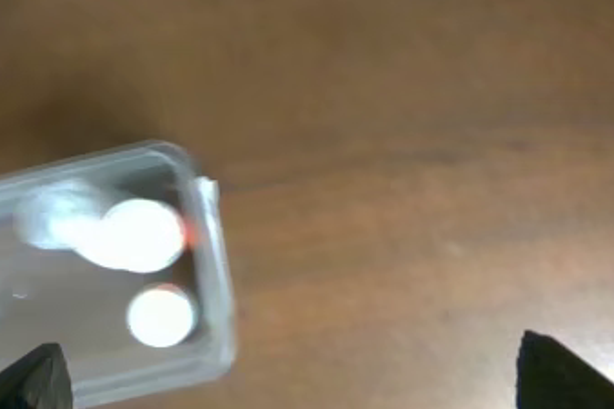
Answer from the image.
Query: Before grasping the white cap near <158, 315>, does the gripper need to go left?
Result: Yes
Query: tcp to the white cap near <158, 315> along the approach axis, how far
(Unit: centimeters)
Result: 17.1 centimeters
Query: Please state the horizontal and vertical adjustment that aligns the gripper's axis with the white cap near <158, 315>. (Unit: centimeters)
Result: Left 5.8 centimeters, down 12.8 centimeters
